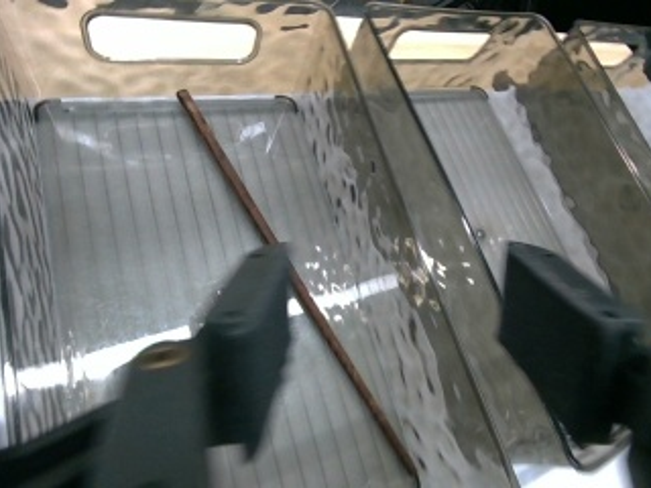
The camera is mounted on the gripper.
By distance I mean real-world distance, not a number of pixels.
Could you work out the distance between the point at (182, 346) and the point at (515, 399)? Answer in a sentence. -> They're about 175 mm apart.
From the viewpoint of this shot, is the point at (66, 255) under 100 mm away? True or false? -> false
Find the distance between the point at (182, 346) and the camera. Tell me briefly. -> Roughly 71 mm.
